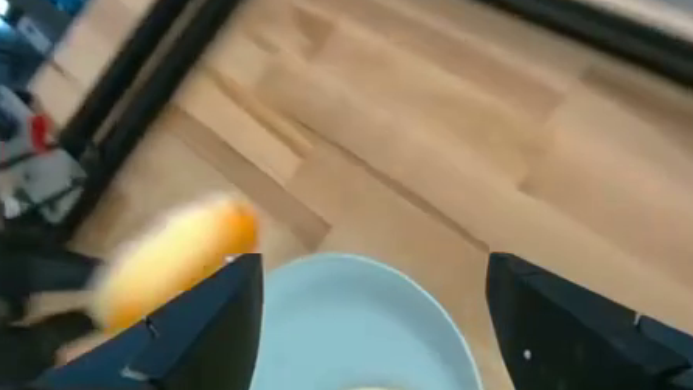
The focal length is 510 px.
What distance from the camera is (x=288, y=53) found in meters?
0.40

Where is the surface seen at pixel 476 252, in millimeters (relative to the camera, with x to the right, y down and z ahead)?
(77, 34, 301)

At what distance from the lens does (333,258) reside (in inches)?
12.83

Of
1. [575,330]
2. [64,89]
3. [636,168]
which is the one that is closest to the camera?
[575,330]

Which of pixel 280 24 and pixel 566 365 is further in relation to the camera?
pixel 280 24

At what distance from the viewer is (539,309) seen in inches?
3.38

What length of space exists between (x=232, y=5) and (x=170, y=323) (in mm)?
408

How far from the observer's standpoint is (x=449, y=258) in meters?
0.31

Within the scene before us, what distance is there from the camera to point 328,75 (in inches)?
14.80

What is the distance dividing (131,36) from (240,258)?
41.5 cm

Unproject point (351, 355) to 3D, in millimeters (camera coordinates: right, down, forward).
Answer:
(3, 98, 310)

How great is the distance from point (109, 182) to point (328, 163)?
20.8 centimetres

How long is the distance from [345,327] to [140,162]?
235 millimetres

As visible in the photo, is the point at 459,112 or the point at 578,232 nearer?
the point at 578,232

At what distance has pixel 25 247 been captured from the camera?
0.742ft

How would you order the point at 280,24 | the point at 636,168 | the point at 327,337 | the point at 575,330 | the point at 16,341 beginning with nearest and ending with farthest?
the point at 575,330
the point at 16,341
the point at 636,168
the point at 327,337
the point at 280,24

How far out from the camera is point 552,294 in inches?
3.34

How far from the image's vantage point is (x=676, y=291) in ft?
0.84

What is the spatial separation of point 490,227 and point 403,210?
55 millimetres

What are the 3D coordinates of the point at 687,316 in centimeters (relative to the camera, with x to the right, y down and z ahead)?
(17.0, 6.0, 25.3)

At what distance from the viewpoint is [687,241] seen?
26.1 cm

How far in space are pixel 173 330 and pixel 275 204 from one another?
29.8 cm

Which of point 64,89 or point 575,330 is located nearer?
point 575,330
